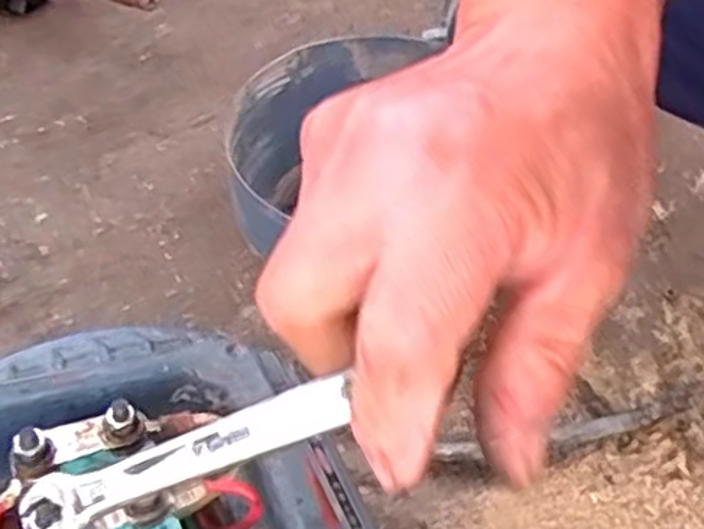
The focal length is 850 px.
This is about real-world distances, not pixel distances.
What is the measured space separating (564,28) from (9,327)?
18.91 inches

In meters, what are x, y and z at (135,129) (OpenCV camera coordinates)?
(-0.185, -0.118, 0.742)

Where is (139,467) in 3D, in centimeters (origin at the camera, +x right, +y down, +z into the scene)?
(-5.4, 5.1, 22.6)

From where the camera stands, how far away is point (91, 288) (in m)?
0.618

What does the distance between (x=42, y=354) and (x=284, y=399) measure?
153mm

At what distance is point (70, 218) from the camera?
0.663 metres

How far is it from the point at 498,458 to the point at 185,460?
8.1cm

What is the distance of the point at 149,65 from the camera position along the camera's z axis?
2.630 feet

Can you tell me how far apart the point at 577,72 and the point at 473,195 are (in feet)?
0.180

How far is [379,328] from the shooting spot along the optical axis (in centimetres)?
17.7

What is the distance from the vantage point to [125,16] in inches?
33.07

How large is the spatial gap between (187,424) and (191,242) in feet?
1.268

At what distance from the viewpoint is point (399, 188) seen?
18.9cm

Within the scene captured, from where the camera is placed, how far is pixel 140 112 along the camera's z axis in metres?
0.758

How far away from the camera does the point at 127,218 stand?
665 millimetres

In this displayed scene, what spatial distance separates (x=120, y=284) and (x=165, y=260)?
0.118ft

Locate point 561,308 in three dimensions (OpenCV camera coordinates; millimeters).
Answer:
(50, 10, 198)

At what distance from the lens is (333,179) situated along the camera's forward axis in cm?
20.1
